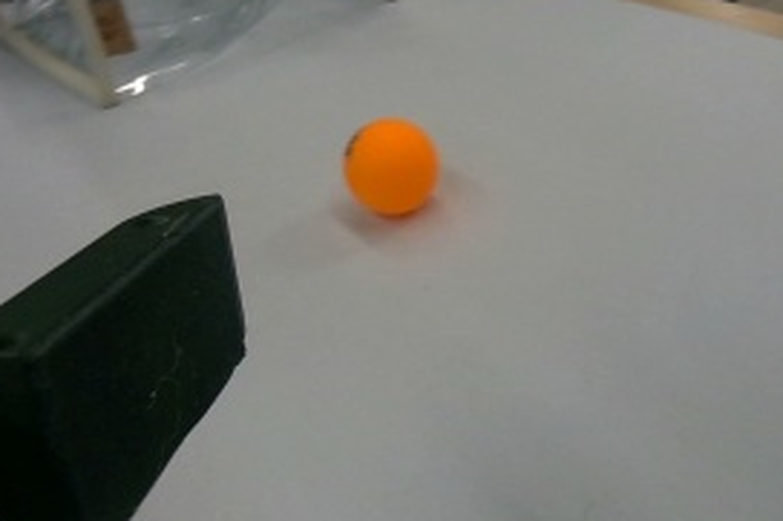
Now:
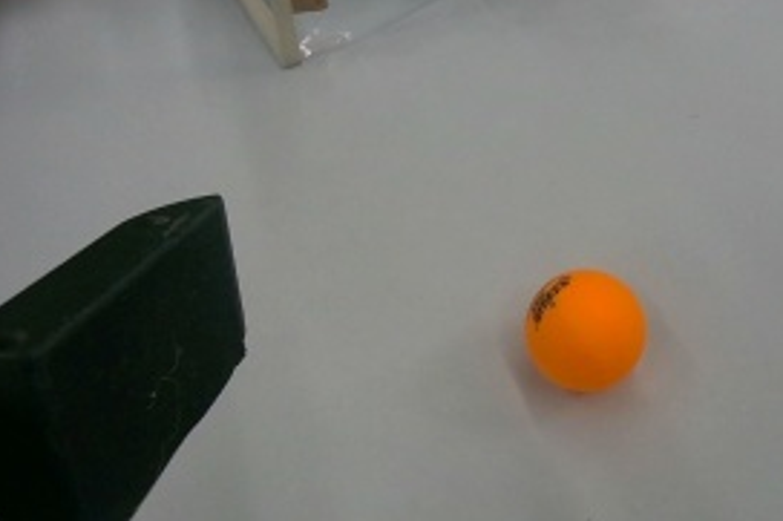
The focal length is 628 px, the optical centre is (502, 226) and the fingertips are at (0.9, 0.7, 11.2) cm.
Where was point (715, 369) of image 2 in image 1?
[503, 191]
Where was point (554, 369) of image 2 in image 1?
[369, 196]
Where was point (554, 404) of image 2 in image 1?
[381, 234]
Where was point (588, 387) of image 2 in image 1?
[401, 207]
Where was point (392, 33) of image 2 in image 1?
[199, 74]
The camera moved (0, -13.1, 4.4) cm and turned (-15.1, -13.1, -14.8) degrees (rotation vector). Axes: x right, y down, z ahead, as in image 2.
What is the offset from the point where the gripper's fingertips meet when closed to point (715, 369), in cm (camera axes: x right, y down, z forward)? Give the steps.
Same point in image 1: (503, 191)
Lens distortion: small
Corrected for the turn = (503, 191) rotated by (15.1, 13.1, 14.8) degrees = (685, 37)
Disparity in y = 37 - 369 = -332 px
Pixels from centre = 37 - 226 = -189 px
Depth = (focal length × move down - pixels from centre × move ahead) / disparity = (628 × (-13.1) - (-189) × 4.4) / (-332) = (-8226.8 - (-831.6)) / (-332) = -7395.2 / (-332) = 22.3 cm
Right of the camera = (x - centre x) × depth / focal length = (715 - 502) × 22.3 / 628 = 7.6 cm
Down from the camera = (y - centre y) × depth / focal length = (369 - 226) × 22.3 / 628 = 5.1 cm
Offset = (right, down, depth) - fingertips = (7.6, 5.1, 22.3) - (0.9, 0.7, 11.2) = (6.7, 4.4, 11.1) cm
Would closing now pinch that exact spot? no
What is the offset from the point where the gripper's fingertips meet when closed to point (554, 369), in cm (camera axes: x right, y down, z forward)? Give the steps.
Same point in image 1: (369, 196)
Lens distortion: small
Corrected for the turn = (369, 196) rotated by (15.1, 13.1, 14.8) degrees = (545, 11)
Disparity in y = 11 - 369 = -358 px
Pixels from centre = 11 - 226 = -215 px
Depth = (focal length × move down - pixels from centre × move ahead) / disparity = (628 × (-13.1) - (-215) × 4.4) / (-358) = (-8226.8 - (-946)) / (-358) = -7280.8 / (-358) = 20.3 cm
Right of the camera = (x - centre x) × depth / focal length = (554 - 502) × 20.3 / 628 = 1.7 cm
Down from the camera = (y - centre y) × depth / focal length = (369 - 226) × 20.3 / 628 = 4.6 cm
Offset = (right, down, depth) - fingertips = (1.7, 4.6, 20.3) - (0.9, 0.7, 11.2) = (0.8, 3.9, 9.1) cm
Would closing now pinch that exact spot? no
